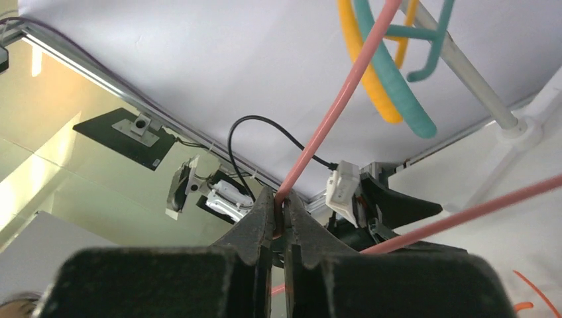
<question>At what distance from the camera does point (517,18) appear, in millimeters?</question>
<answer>488</answer>
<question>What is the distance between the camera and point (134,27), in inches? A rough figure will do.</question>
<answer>26</answer>
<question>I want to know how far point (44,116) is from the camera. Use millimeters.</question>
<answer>1272</answer>
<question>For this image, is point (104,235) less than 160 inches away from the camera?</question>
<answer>Yes</answer>
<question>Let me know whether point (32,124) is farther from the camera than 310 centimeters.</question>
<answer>No</answer>
